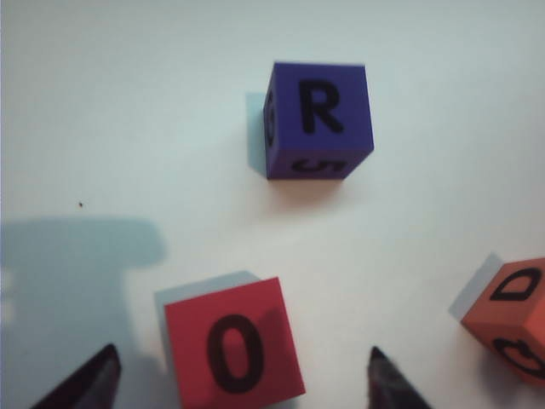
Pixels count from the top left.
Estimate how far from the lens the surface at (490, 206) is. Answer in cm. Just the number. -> 25.7
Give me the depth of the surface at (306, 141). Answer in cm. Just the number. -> 19.4
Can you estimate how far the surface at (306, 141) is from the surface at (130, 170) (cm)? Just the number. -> 10.6
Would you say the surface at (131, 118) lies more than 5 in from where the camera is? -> yes
